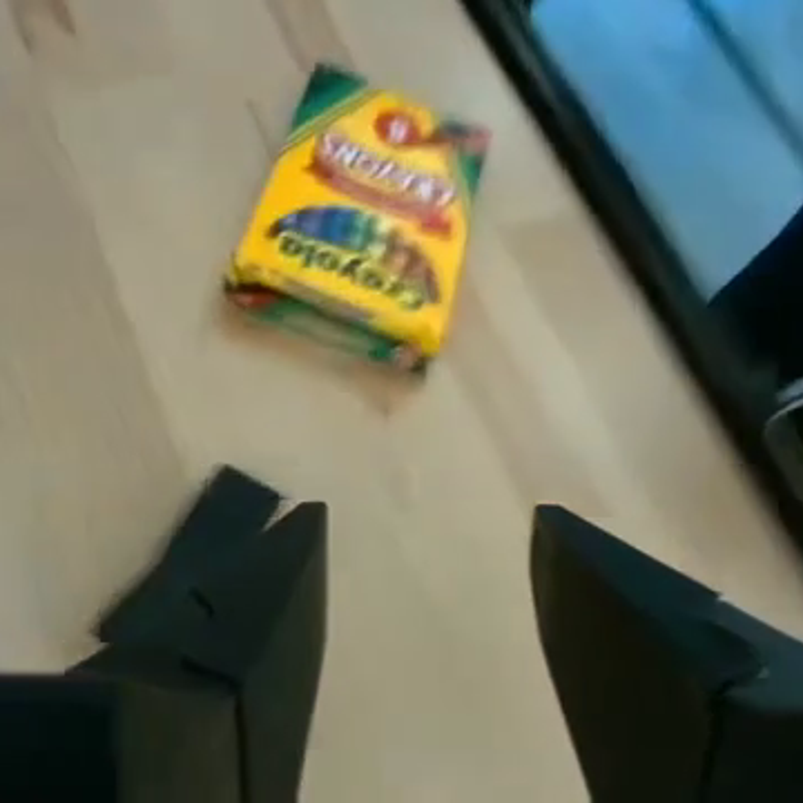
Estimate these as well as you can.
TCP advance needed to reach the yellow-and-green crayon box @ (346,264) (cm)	13.9
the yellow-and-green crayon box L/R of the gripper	left
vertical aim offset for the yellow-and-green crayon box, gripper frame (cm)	up 2.0
